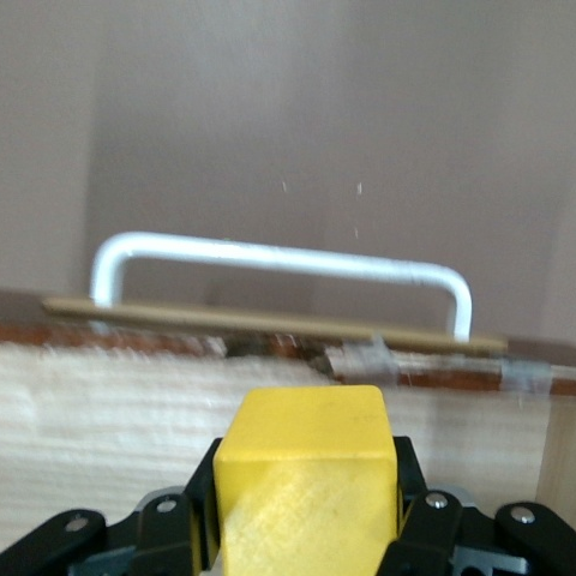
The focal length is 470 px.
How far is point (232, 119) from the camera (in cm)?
32.0
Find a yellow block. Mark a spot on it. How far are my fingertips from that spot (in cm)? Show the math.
Where the fingertips would meet: at (312, 458), depth ≈ 16.4 cm
Yellow block: at (303, 480), depth ≈ 12.6 cm
Forward = object depth - fingertip depth = 12.6 - 16.4 = -3.8 cm
Right of the fingertips ≈ 0.0 cm
Down from the fingertips ≈ -0.8 cm
Total distance = √(forward² + right² + down²) = √((-3.8)² + 0.0² + (-0.8)²) = 3.9 cm
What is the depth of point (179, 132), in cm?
31.8
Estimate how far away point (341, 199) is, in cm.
33.6
